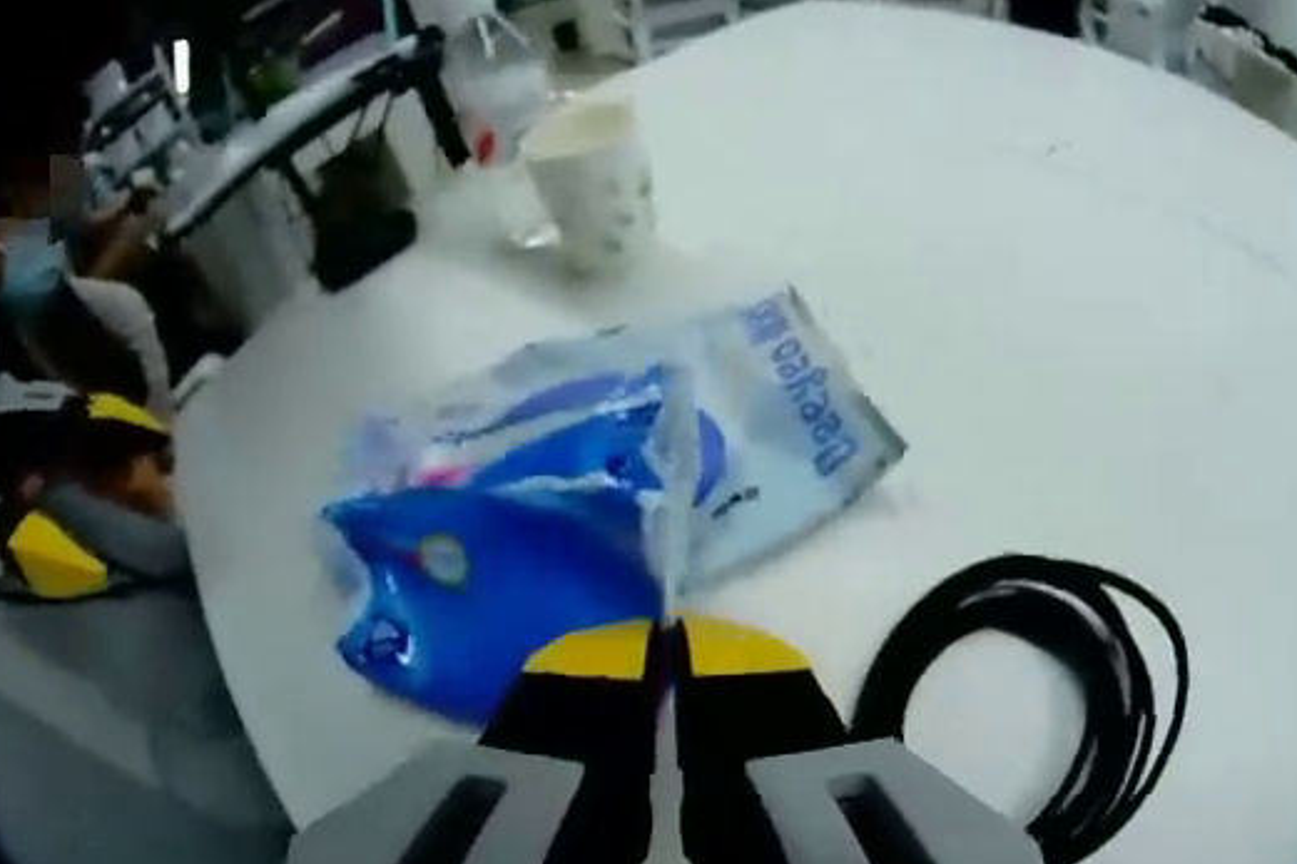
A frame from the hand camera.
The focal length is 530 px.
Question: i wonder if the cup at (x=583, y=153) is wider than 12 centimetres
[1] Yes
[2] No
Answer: 2

